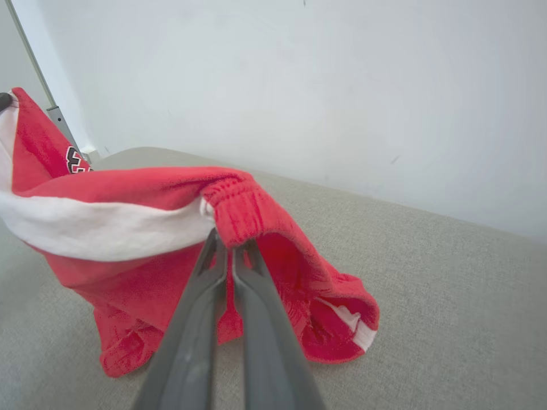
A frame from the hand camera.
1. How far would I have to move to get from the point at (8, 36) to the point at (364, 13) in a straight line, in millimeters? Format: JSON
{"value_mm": 1159}
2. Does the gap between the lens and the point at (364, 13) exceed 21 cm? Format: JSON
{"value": true}
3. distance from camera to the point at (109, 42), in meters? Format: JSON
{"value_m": 0.778}
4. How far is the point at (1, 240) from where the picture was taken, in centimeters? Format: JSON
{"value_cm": 37.9}
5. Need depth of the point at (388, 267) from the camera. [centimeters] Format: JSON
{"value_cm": 30.7}
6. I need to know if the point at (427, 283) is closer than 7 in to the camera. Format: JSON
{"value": false}
